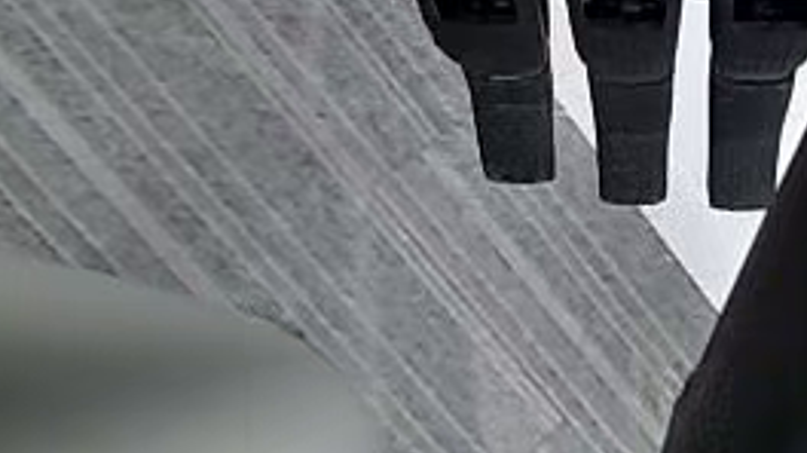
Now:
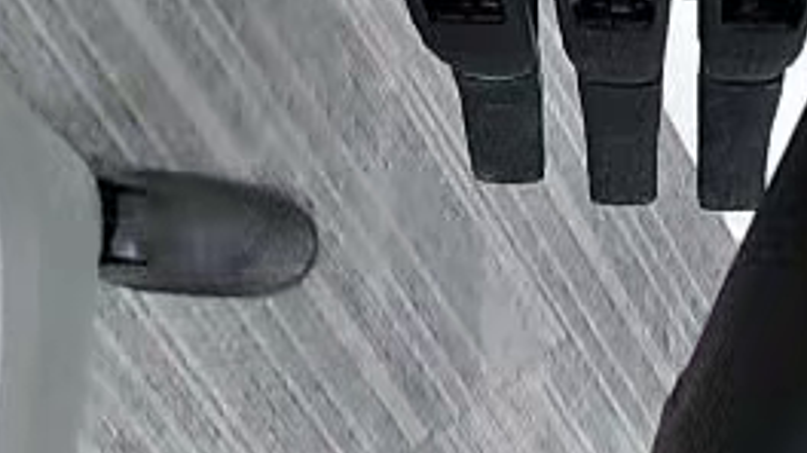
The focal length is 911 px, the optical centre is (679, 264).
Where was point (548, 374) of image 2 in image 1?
out of view
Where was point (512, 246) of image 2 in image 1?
[498, 341]
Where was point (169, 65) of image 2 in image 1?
[149, 225]
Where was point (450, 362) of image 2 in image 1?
out of view
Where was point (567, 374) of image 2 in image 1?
out of view
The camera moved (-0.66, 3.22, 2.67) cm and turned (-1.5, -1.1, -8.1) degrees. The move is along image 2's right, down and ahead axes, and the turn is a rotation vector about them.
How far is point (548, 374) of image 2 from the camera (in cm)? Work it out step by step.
Match in image 1: out of view, so can't triangulate
Depth by eye ~ 60.7 cm
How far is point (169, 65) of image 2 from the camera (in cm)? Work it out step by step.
Match in image 1: (149, 225)
Lens distortion: small
Without the rotation = (149, 225) rotated by (1.5, 1.1, 8.1) degrees = (183, 129)
Disparity in y = 129 - 65 = 64 px
Pixels from centre = 129 - 264 = -135 px
Depth = (focal length * move down - pixels from centre * move ahead) / disparity = (911 * 3.22 - (-135) * 2.67) / 64 = (2933.42 - (-360.45)) / 64 = 3293.87 / 64 = 51.5 cm
